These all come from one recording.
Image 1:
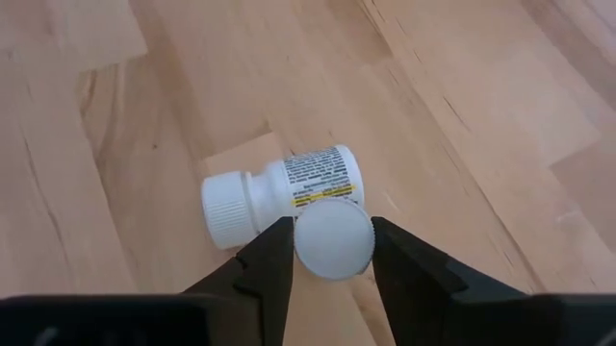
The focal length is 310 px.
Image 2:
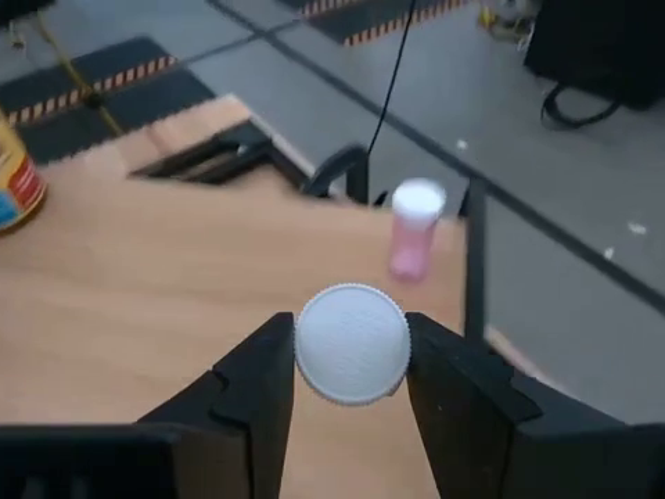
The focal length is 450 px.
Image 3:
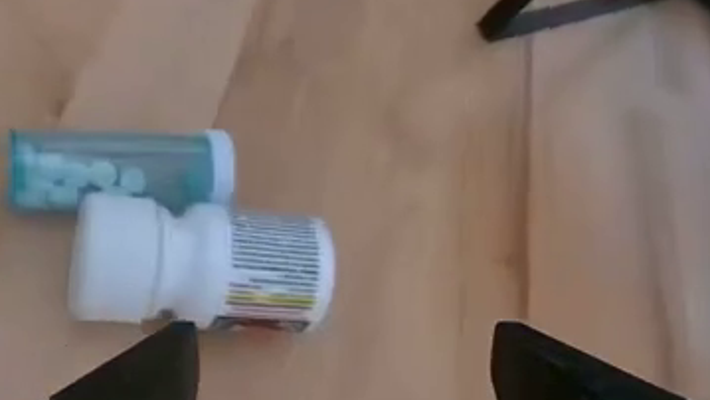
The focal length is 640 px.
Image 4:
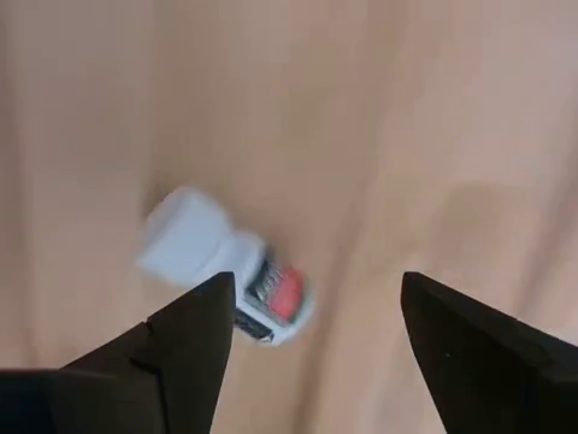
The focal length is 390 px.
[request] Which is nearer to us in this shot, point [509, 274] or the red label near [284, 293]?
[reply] The red label near [284, 293]
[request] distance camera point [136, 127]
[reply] Around 14.0 centimeters
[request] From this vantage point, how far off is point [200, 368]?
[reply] Around 7.5 centimeters
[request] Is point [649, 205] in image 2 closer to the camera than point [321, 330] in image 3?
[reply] No
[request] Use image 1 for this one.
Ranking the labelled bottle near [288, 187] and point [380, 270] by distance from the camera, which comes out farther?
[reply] The labelled bottle near [288, 187]
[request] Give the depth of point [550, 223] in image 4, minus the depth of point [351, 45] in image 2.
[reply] -227.4 centimeters
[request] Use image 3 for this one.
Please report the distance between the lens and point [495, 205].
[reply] Around 27.4 centimeters
